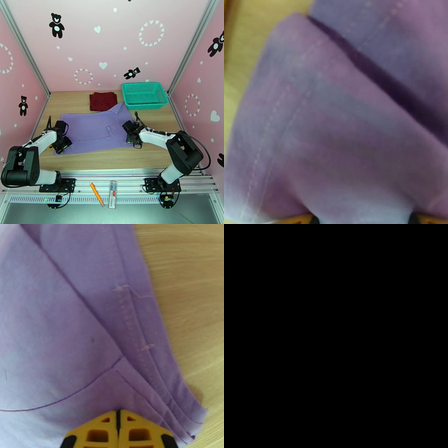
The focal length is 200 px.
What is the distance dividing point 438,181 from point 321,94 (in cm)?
5.8

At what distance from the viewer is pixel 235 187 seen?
0.286ft

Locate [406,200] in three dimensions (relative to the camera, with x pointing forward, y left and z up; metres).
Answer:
(0.077, -0.030, -0.039)

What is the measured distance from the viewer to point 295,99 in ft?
0.227

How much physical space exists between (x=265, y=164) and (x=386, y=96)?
56 millimetres

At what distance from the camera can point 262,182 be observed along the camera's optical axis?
0.271 feet

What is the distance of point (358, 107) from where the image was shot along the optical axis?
6.6cm

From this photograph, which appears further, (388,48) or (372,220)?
(372,220)

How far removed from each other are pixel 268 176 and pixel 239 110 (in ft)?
0.102

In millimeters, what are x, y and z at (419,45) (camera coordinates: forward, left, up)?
(59, -27, 22)

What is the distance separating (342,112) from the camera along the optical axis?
6.8cm

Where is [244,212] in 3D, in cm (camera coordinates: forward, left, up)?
(9.1, 5.4, -5.4)

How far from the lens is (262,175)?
8.1cm

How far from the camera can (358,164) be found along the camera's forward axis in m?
0.074

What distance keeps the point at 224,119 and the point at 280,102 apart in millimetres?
30

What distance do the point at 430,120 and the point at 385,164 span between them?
0.078 feet

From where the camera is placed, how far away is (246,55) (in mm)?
67

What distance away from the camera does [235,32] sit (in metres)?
0.064
